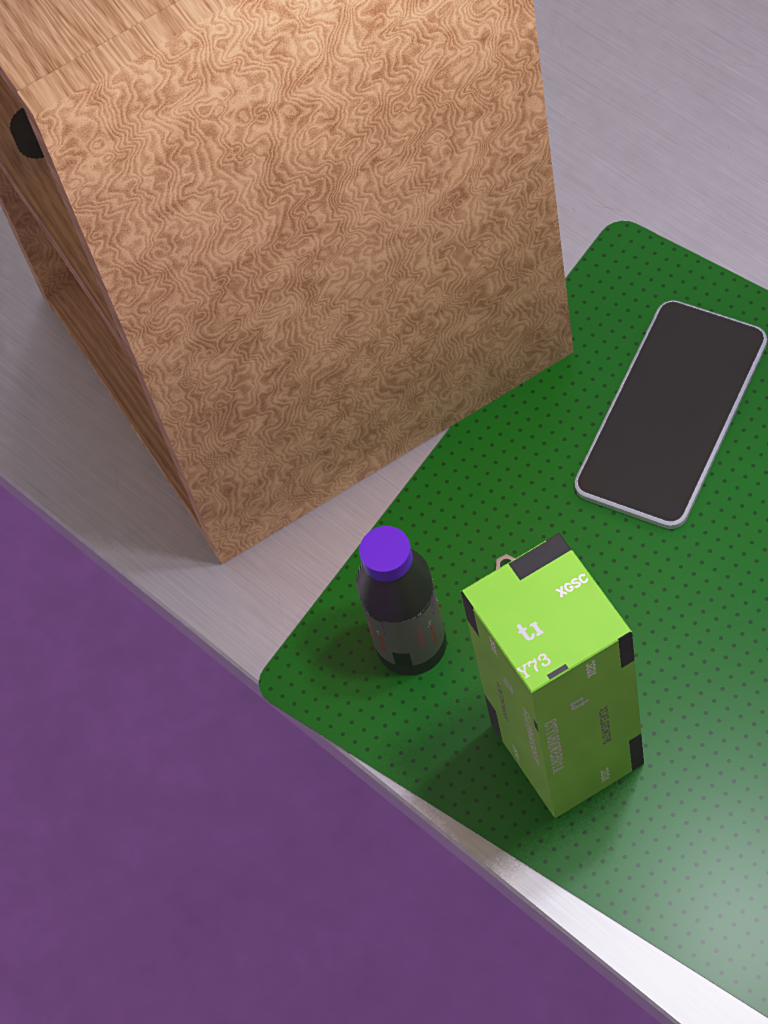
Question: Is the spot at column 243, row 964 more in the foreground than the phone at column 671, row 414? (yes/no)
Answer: no

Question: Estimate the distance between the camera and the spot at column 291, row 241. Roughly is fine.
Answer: Somewhere near 1.4m.

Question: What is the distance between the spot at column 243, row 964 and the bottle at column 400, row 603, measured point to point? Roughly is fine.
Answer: roughly 0.9m

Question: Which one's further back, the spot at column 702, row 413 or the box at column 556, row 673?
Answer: My answer is the spot at column 702, row 413.

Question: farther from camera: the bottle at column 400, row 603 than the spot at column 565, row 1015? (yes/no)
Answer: no

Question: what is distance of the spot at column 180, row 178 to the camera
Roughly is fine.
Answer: About 1.3m.

